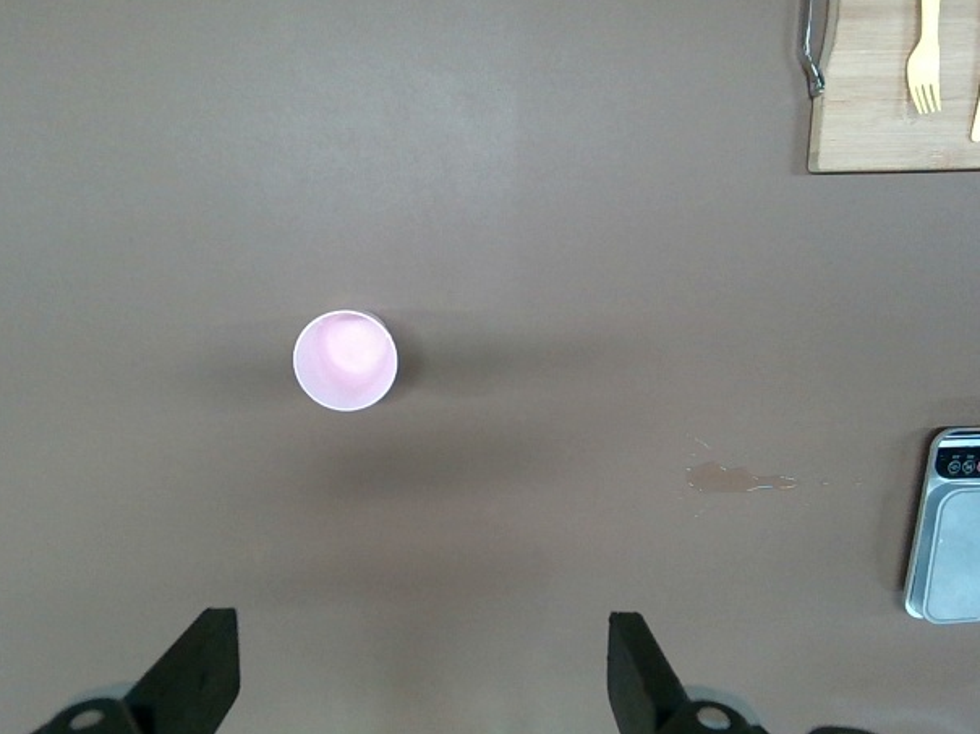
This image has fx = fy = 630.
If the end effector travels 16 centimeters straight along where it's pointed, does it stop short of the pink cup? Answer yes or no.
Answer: yes
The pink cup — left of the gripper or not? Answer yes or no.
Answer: yes
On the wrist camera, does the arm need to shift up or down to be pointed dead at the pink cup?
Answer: Move the hand up.
